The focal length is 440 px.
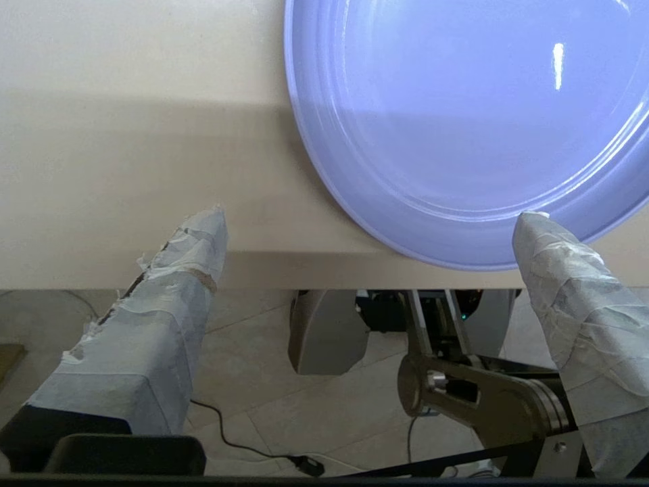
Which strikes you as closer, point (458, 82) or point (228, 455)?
point (458, 82)

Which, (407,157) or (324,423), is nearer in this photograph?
(407,157)

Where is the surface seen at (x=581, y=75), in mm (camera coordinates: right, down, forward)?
(120, -79, 203)

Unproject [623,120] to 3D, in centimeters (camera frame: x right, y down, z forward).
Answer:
(14.7, -6.0, 21.2)

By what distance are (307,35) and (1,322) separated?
4.467 ft

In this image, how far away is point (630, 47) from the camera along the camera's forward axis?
0.199 metres

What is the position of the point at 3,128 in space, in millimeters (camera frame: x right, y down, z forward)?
(-129, -46, 179)

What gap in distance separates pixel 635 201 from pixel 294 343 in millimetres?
942

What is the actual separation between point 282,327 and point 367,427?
1.905ft

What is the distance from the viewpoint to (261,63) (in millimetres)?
182

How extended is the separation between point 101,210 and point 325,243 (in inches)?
4.13

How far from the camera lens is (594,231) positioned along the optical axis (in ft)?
0.702

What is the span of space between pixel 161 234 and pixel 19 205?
0.194 feet

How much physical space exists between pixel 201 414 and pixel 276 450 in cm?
32.9

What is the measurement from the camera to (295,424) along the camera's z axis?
1.521 metres

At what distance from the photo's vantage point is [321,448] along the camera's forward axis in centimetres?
160.8

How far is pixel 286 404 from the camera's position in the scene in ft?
4.814

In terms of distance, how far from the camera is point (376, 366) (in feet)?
4.759

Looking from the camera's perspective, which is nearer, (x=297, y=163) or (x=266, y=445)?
(x=297, y=163)

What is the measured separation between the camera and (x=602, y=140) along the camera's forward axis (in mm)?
215

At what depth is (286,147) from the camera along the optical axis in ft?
0.654
